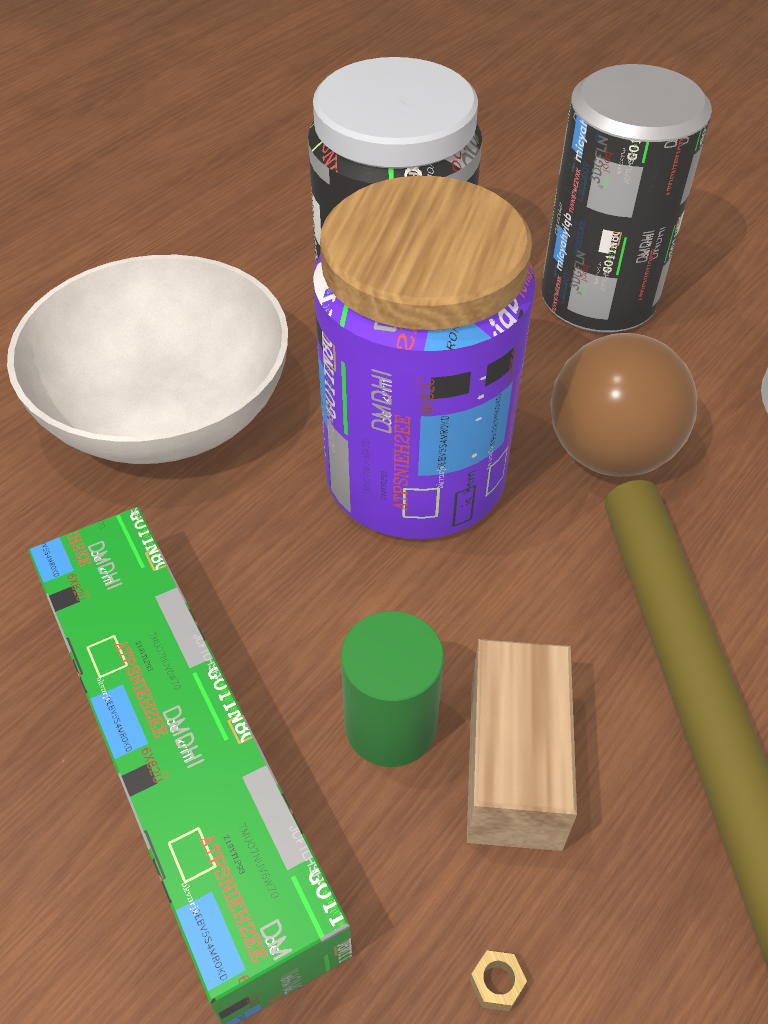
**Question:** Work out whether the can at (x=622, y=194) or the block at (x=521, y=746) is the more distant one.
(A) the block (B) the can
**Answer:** B

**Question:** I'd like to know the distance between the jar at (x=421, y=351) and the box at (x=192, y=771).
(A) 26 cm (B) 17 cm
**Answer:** B

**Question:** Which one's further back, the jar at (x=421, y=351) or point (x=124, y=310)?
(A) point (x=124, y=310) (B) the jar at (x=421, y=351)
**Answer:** A

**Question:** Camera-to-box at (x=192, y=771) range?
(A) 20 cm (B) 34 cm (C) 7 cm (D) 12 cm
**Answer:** B

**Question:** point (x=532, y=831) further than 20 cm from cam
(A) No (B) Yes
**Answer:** B

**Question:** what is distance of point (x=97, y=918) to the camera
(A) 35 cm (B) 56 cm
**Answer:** A

